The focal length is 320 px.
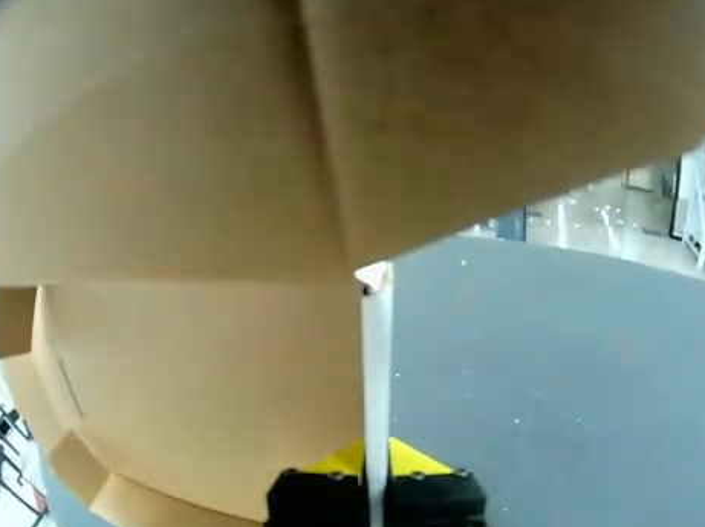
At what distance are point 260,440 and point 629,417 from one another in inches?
10.44

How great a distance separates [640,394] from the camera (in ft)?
0.57

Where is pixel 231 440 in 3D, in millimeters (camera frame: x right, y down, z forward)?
(-55, 75, 118)

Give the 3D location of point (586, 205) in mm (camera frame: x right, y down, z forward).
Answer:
(2482, -742, 2764)

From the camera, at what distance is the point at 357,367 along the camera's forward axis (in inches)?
4.02

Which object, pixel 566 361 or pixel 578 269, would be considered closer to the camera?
pixel 566 361

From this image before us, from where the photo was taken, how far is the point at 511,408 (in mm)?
209

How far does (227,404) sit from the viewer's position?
114 millimetres

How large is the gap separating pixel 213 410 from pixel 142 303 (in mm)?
54

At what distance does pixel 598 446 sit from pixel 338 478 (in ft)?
0.70

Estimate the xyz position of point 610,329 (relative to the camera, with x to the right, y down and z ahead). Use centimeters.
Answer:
(27.2, 5.8, 25.3)

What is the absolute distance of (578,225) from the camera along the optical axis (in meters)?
2.35

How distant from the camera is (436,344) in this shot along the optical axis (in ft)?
0.99

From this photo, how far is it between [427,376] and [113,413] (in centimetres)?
24.6

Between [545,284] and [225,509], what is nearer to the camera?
[225,509]

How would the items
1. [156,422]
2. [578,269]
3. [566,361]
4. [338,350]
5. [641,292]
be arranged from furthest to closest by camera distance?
[578,269]
[641,292]
[566,361]
[156,422]
[338,350]

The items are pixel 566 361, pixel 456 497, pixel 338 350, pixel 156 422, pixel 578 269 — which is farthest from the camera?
pixel 578 269

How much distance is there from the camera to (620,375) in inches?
7.85

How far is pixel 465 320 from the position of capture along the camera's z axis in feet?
1.07

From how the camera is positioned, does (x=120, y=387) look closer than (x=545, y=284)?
Yes

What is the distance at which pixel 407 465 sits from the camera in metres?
0.08

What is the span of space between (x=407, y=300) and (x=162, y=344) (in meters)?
0.31

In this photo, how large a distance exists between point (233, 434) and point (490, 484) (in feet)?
0.54
